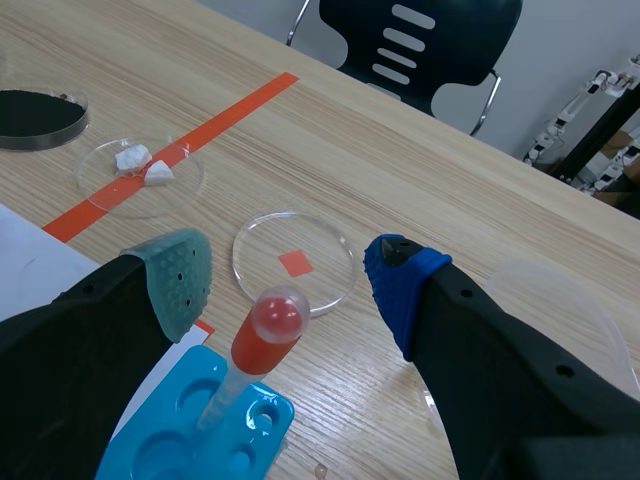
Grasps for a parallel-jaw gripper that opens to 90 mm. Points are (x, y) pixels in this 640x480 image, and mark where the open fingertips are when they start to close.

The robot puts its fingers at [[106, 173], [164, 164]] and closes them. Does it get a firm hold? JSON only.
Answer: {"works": false, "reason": "blocked"}

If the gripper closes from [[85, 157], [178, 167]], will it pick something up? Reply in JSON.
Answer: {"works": false, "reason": "blocked"}

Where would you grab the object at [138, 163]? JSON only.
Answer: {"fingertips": [[113, 182], [155, 150]]}

